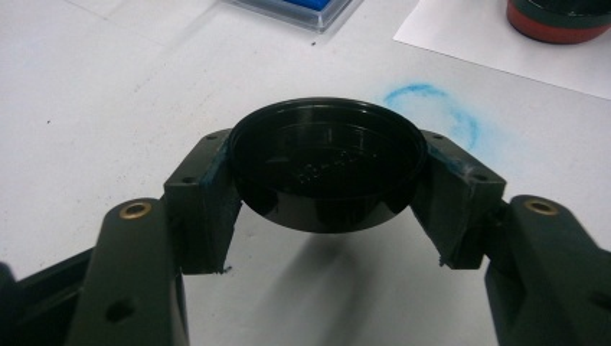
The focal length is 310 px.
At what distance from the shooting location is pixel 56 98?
0.648 ft

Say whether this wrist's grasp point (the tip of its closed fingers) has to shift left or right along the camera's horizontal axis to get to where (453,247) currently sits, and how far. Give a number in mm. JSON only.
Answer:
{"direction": "right", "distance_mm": 31}

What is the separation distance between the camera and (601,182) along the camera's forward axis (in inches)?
5.00

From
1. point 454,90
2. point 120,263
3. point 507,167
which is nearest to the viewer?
point 120,263

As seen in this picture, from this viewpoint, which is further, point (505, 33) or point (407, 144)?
point (505, 33)

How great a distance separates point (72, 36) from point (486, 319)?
0.996 ft

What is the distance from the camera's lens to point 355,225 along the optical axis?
76mm

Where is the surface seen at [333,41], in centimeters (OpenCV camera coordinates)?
(1.7, -7.9, 18.7)

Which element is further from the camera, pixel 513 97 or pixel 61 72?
pixel 61 72

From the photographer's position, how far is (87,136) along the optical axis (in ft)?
0.586

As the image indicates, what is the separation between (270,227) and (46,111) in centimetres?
16.8

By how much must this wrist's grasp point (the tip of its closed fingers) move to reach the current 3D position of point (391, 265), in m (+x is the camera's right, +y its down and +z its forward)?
(0.029, 0.041, 0.016)

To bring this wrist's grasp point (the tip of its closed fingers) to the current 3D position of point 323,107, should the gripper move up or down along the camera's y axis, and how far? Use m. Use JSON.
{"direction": "up", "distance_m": 0.017}

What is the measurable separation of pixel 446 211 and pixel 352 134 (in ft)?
0.128

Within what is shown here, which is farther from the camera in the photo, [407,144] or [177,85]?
[177,85]

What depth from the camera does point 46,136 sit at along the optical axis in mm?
183

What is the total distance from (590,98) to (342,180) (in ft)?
0.449

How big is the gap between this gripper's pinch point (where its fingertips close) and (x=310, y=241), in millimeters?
41

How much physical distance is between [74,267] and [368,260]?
9.7 cm

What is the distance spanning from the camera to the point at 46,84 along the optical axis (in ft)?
0.675

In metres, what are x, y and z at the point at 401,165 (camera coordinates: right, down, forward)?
(0.029, -0.002, 0.094)

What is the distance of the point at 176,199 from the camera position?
70 millimetres

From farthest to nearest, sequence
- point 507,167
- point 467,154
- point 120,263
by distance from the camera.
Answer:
point 507,167
point 467,154
point 120,263

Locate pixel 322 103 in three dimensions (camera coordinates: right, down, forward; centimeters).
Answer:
(0.5, -2.3, 10.4)

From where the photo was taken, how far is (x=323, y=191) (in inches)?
3.65

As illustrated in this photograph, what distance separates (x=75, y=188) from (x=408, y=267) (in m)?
0.168

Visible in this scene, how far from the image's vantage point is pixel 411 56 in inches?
6.80
